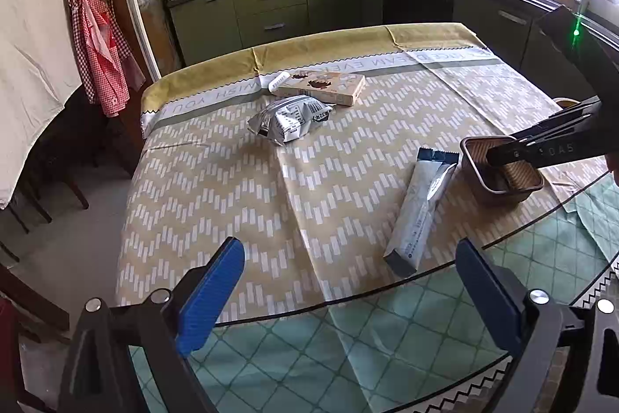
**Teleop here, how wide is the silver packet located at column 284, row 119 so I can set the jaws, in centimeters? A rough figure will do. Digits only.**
5

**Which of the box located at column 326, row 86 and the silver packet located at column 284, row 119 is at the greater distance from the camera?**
box

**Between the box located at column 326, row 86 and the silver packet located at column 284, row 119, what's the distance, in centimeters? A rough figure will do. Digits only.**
9

